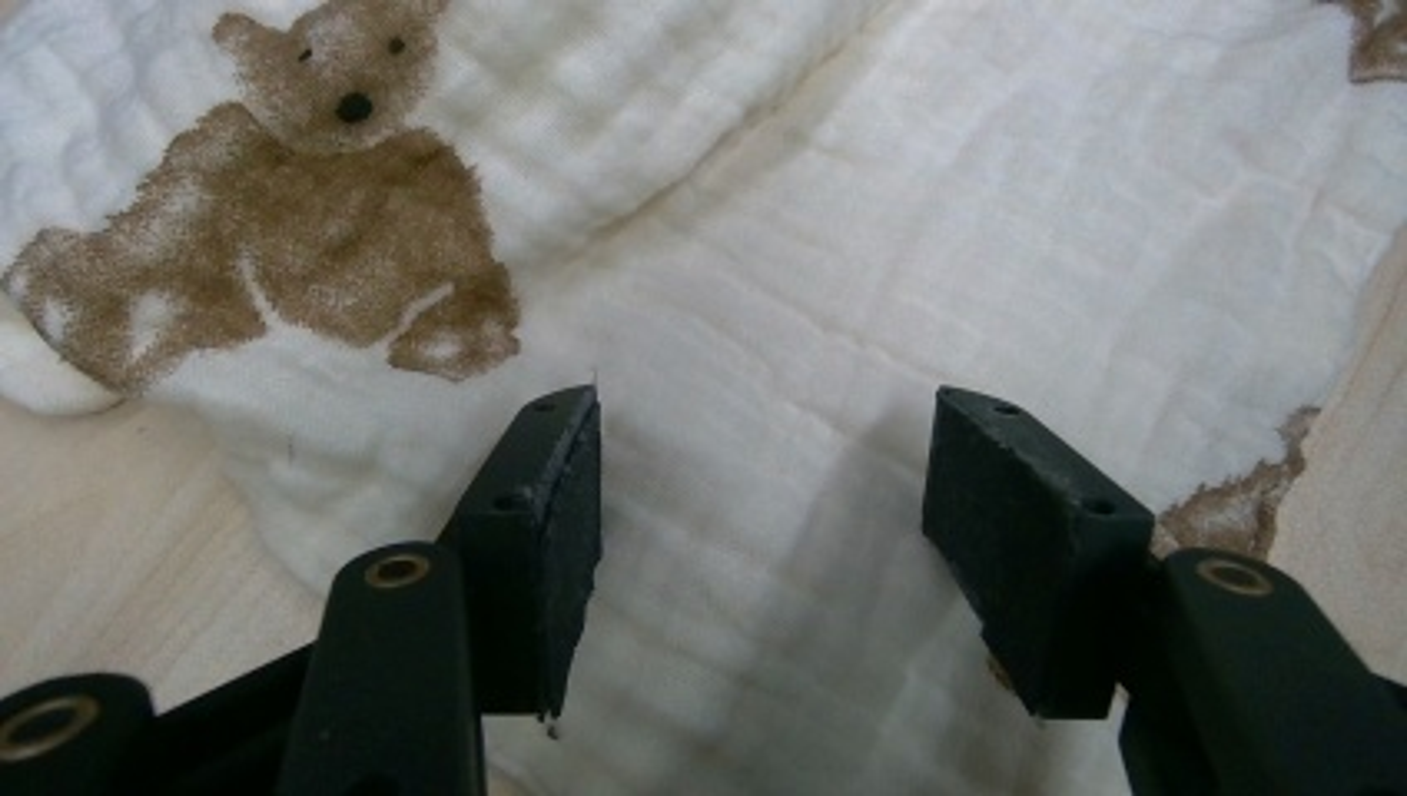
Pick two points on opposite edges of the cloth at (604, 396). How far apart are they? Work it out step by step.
Physical span ≈ 19.3 cm
Opposite edges: (150, 396), (1325, 396)
Span in pixels = 1325 - 150 = 1175 px
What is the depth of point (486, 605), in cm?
6.8
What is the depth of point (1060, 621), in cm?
6.9
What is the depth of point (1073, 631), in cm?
7.0
